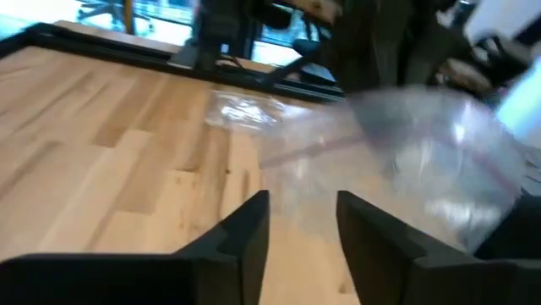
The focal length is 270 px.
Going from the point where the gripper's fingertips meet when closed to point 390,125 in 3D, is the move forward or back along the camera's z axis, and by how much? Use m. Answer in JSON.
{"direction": "forward", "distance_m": 0.038}

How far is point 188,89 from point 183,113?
9.4cm

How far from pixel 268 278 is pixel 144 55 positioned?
56.4 centimetres

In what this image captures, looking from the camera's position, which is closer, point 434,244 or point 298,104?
point 434,244

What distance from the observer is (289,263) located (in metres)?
0.329

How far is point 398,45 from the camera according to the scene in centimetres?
15.4

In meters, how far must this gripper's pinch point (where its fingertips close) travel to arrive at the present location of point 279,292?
0.230

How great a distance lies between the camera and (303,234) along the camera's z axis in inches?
14.41

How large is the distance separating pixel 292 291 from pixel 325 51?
0.832ft

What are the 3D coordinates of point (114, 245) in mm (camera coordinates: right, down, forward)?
(-172, 98, 295)

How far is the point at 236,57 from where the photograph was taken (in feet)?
2.170

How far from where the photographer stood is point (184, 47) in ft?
2.213

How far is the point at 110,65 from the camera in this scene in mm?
583

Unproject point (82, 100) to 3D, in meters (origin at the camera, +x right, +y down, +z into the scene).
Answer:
(-0.331, -0.095, 0.472)

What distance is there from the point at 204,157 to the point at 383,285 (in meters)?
0.398

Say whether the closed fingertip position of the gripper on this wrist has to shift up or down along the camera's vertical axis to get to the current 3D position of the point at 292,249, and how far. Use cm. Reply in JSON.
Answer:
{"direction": "down", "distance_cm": 10.0}

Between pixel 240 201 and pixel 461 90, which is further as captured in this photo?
pixel 240 201

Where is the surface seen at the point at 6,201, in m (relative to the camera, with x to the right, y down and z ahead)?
(-0.298, 0.051, 0.304)

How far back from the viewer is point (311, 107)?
653 millimetres

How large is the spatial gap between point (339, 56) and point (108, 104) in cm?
45.4

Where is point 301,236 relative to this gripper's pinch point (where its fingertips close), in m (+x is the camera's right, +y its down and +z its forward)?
(0.027, 0.089, 0.253)

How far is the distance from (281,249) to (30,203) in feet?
0.965

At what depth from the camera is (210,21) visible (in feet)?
1.775

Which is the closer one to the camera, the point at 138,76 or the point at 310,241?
the point at 310,241

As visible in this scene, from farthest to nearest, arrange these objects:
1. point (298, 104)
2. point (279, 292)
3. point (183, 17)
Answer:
point (183, 17) > point (298, 104) > point (279, 292)

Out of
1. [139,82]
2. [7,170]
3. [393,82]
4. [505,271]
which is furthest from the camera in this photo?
[139,82]

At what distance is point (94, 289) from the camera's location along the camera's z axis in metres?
0.035
